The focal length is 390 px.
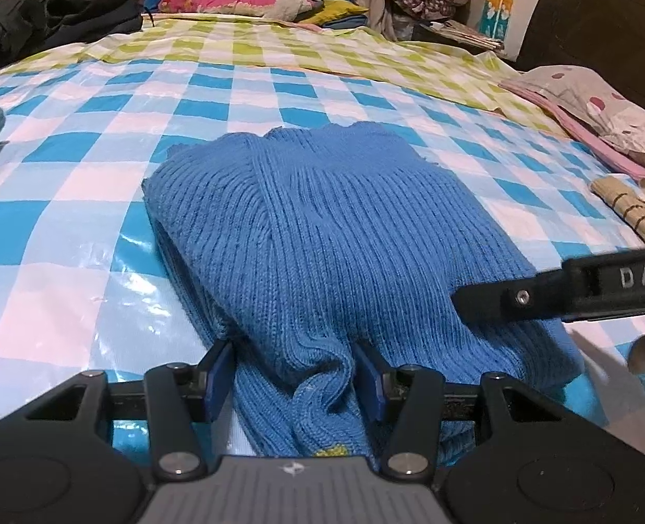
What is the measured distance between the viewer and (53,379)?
0.13m

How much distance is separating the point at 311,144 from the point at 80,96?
325 mm

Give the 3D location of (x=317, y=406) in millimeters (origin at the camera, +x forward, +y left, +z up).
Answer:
(127, 1, -50)

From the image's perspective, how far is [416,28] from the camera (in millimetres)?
1720

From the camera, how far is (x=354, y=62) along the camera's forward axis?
70.7 cm

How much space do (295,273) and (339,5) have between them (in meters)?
1.91

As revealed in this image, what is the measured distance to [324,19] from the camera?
5.067 ft

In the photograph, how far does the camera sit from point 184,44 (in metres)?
0.61

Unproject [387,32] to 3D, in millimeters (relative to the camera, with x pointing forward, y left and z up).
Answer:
(1848, -378, 1249)

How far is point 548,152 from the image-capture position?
1.982 feet

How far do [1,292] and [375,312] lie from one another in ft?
0.61

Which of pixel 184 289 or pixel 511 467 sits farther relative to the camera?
pixel 184 289

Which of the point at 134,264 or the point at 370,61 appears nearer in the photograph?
the point at 134,264

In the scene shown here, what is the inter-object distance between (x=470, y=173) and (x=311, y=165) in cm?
25.2

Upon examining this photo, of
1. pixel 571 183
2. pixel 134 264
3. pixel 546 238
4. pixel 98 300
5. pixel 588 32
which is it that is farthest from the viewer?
pixel 588 32

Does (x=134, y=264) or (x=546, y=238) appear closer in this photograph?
(x=134, y=264)

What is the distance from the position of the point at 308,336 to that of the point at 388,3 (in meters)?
2.21

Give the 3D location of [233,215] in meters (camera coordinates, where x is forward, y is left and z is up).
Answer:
(0.160, 0.037, 0.020)

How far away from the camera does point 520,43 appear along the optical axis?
4.712 ft

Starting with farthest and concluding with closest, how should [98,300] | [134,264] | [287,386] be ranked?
[134,264]
[98,300]
[287,386]

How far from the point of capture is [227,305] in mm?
141

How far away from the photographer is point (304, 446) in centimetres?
12.2

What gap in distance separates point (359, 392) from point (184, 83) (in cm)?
44.3
